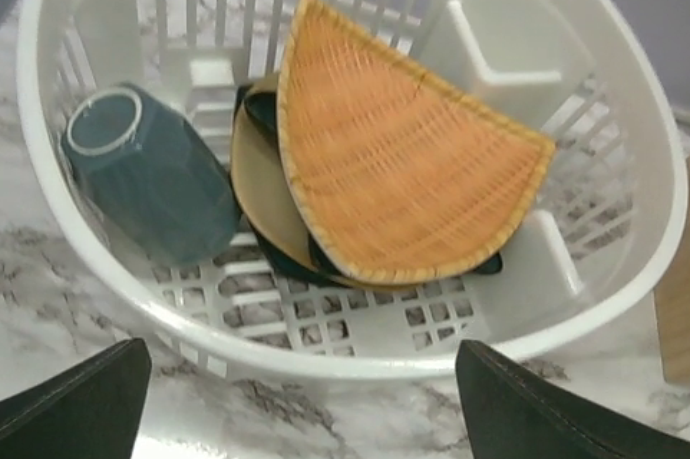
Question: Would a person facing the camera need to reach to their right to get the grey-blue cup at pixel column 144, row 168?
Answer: Yes

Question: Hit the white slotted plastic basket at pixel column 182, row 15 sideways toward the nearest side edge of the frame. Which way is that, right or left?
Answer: Left

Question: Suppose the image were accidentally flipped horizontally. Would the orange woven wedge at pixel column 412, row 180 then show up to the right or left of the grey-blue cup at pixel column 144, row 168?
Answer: Left

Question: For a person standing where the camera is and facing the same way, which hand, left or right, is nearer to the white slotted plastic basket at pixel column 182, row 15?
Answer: Left

